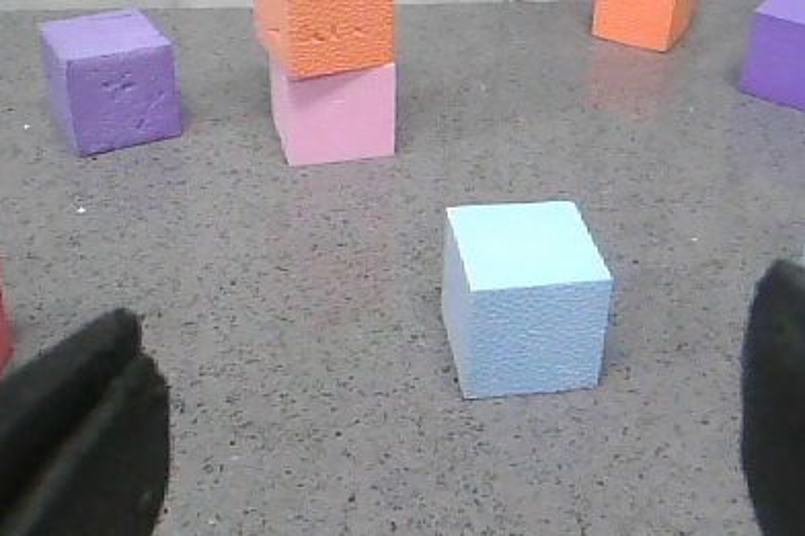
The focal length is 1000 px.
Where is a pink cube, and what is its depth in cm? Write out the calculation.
Location: (333, 118)
Endpoints: (274, 111), (395, 111)
Apparent size = 395 - 274 = 121 px
True size ≈ 7.0 cm
Depth = focal length × true size / apparent size = 1000 × 7.0 / 121 = 57.9 cm
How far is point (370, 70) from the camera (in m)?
0.561
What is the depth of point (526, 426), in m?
0.414
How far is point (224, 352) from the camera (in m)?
0.441
